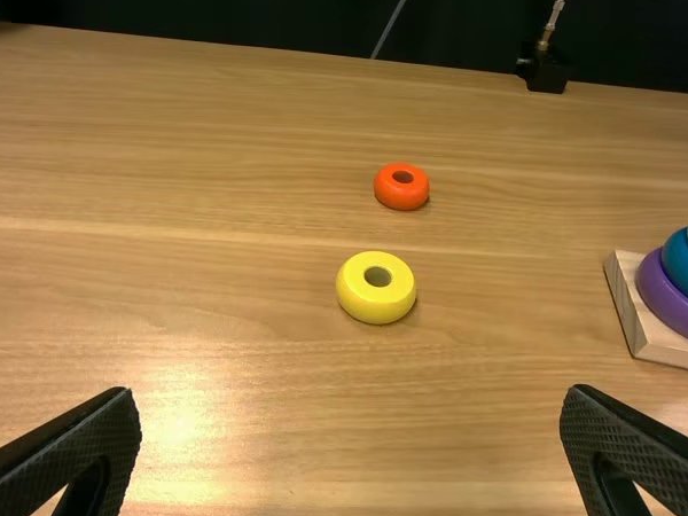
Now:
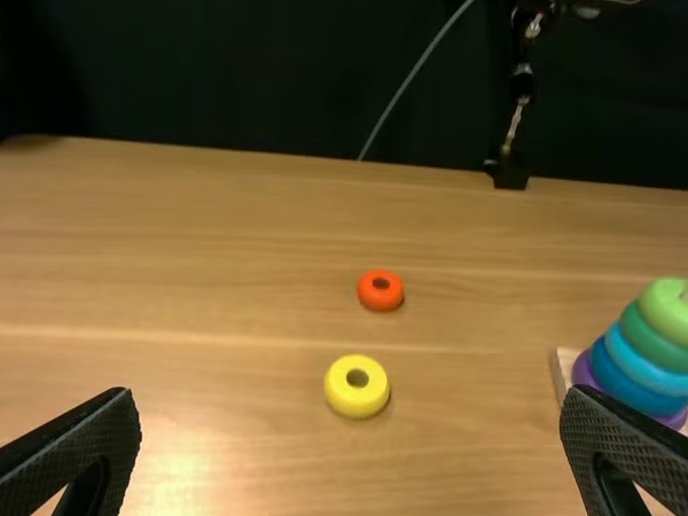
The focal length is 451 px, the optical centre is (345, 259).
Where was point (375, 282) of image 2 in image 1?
[396, 176]
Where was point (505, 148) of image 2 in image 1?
[542, 44]
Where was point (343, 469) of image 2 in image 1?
[361, 380]
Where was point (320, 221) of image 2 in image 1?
[329, 117]
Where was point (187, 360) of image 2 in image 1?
[170, 257]
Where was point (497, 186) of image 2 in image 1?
[530, 89]
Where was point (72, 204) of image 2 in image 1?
[37, 92]
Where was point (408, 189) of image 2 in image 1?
[430, 88]
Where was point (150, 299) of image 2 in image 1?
[127, 192]
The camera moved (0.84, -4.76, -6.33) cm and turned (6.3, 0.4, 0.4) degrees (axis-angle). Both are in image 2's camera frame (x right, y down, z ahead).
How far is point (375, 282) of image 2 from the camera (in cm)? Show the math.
Same point in image 1: (396, 176)
Lens distortion: small
Without the rotation = (396, 176) rotated by (-6.3, -0.4, -0.4) degrees = (392, 226)
Parallax in y = 226 - 282 = -56 px
Pixels from centre = 226 - 259 = -33 px
Depth = (focal length * move down - pixels from centre * move ahead) / parallax = (451 * (-4.76) - (-33) * (-6.33)) / (-56) = (-2146.76 - 208.89) / (-56) = -2355.65 / (-56) = 42.1 cm
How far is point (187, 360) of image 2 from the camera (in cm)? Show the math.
Same point in image 1: (170, 257)
Lens distortion: small
Without the rotation = (170, 257) rotated by (-6.3, -0.4, -0.4) degrees = (166, 308)
Parallax in y = 308 - 360 = -52 px
Pixels from centre = 308 - 259 = 49 px
Depth = (focal length * move down - pixels from centre * move ahead) / parallax = (451 * (-4.76) - 49 * (-6.33)) / (-52) = (-2146.76 - (-310.17)) / (-52) = -1836.59 / (-52) = 35.3 cm
